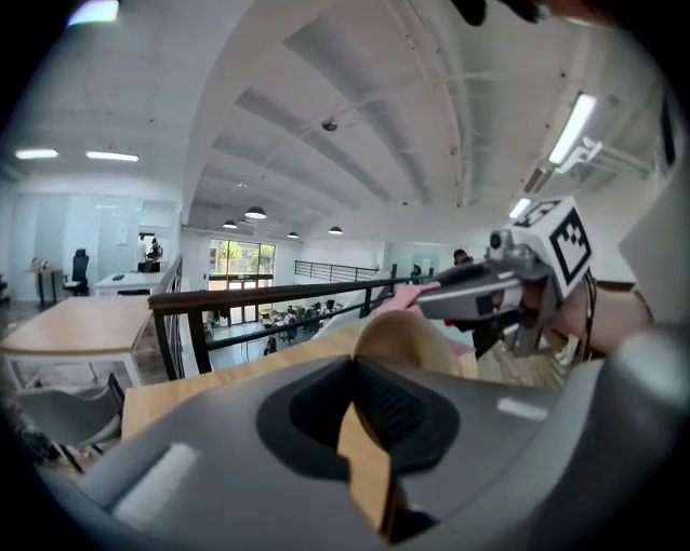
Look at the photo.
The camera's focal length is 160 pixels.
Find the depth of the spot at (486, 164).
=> about 96.2 in
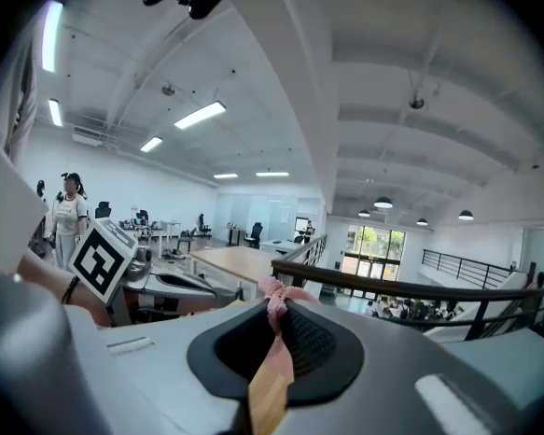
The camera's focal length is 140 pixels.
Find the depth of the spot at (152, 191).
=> about 187.3 in
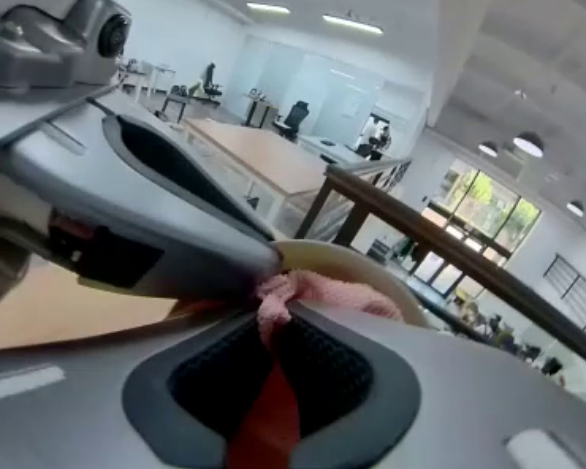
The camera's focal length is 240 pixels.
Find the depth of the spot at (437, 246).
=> about 29.3 in
